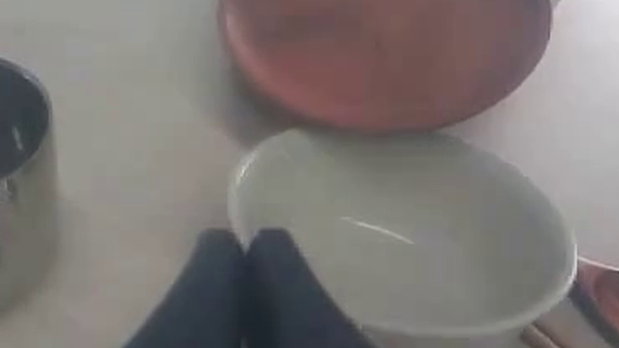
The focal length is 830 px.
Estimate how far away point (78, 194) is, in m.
0.37
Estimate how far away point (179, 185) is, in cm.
38.3
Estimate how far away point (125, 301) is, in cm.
33.6
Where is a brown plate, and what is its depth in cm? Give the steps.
Position in the image: (367, 21)
Edge pixels: (219, 15), (550, 15)
Size in pixels = 550 − 219 = 331 px
True size ≈ 15.6 cm
Distance = focal length × true size ÷ size in pixels = 830 × 15.6 ÷ 331 = 39.1 cm
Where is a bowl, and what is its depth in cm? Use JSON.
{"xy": [434, 244], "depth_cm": 35.2}
